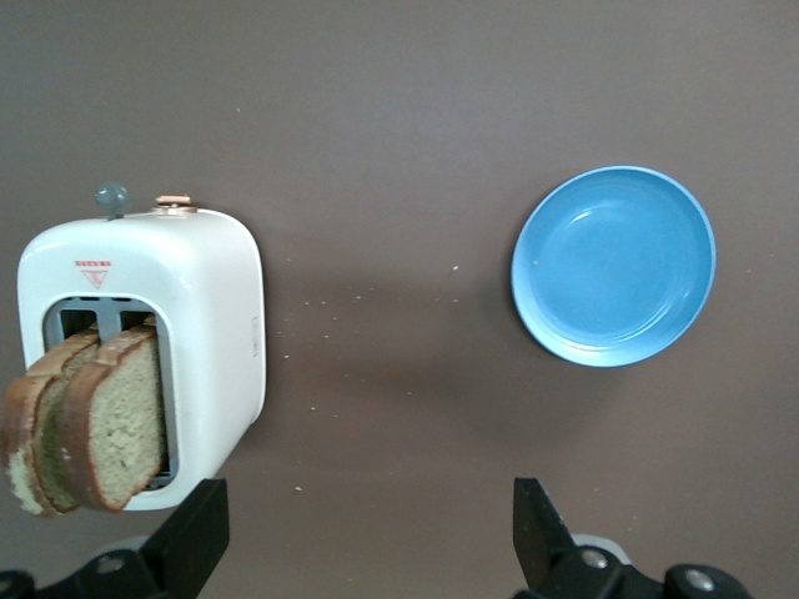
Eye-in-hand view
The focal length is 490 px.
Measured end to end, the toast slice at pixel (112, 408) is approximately 0.110 m.
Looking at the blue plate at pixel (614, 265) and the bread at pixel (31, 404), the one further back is the blue plate.
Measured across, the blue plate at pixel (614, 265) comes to 0.197 m.
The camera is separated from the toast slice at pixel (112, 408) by 0.303 m.
